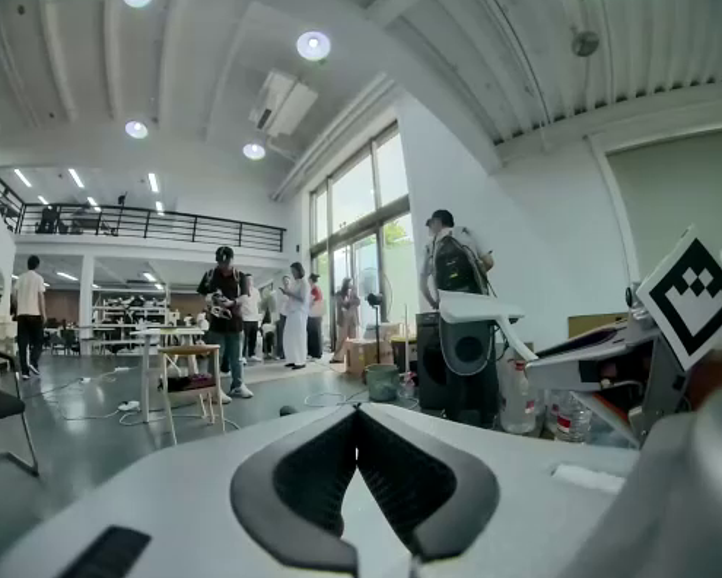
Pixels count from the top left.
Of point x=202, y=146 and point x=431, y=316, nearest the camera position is point x=431, y=316.
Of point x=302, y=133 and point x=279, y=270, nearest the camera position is point x=302, y=133.
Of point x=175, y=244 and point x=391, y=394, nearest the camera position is point x=391, y=394.
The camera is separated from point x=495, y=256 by 2.16m.
